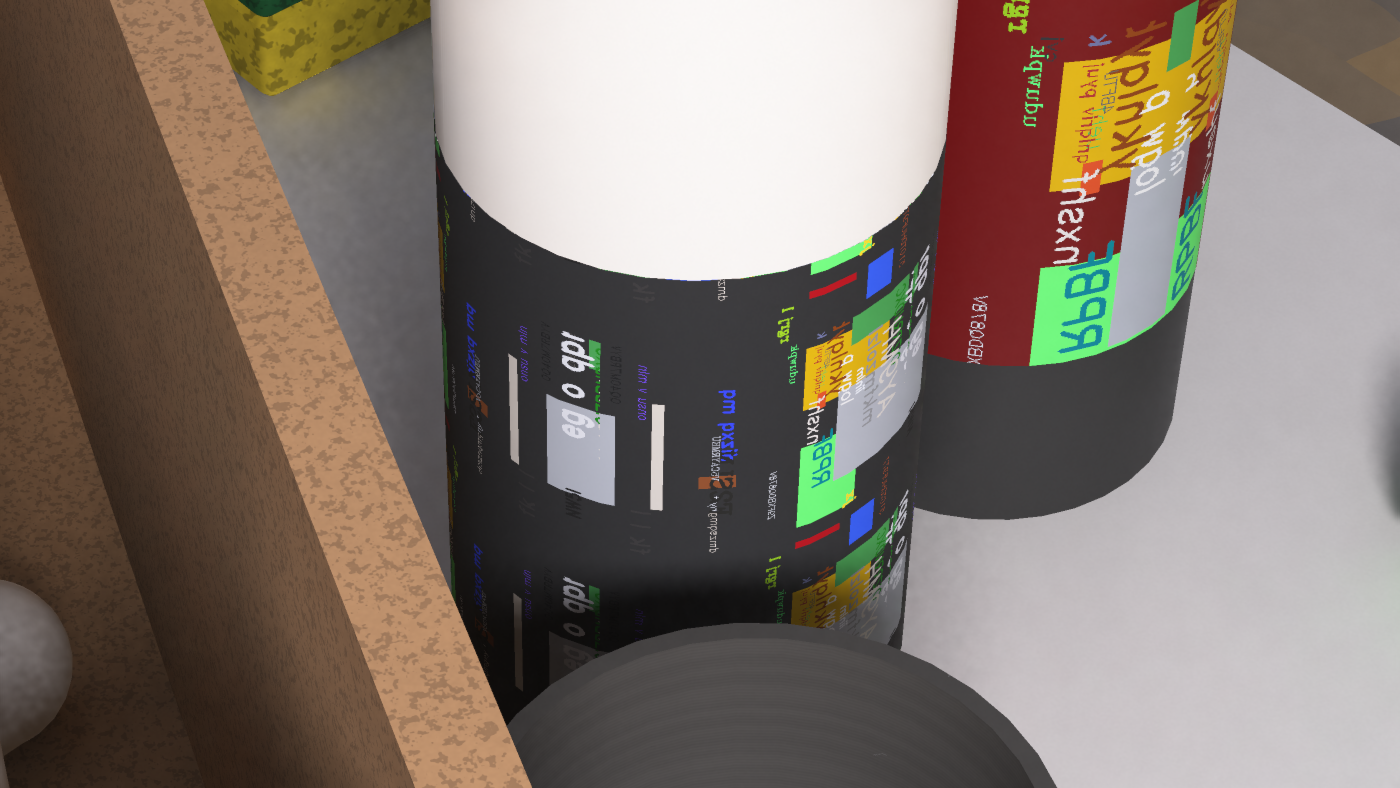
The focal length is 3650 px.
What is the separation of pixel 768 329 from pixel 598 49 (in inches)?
2.16

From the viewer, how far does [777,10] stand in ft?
1.60

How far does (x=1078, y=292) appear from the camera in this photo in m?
0.65

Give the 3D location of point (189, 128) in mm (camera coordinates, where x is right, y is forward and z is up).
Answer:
(-70, 504, 37)

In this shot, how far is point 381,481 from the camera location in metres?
0.46

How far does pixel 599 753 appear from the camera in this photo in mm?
528

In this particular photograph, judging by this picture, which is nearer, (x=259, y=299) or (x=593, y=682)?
(x=259, y=299)

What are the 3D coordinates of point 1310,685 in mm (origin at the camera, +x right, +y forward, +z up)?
(111, 662, -53)

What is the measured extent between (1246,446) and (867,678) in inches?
7.90

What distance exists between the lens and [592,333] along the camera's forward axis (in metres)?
0.52

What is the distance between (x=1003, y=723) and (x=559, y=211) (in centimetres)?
9.5

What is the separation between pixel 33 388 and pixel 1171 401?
0.721ft

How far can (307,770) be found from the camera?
504mm

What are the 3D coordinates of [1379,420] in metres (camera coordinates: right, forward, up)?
(0.133, 0.712, -0.005)

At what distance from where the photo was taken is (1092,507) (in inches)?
27.30

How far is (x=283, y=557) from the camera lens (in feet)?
1.57

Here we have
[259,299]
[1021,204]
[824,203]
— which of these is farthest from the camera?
[1021,204]

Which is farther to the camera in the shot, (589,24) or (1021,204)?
(1021,204)

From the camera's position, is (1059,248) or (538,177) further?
(1059,248)

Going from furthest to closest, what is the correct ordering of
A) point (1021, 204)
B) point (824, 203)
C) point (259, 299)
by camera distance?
1. point (1021, 204)
2. point (824, 203)
3. point (259, 299)

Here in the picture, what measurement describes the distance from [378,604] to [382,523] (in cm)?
1.4

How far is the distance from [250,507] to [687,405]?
0.224ft

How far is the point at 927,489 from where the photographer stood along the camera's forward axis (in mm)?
688
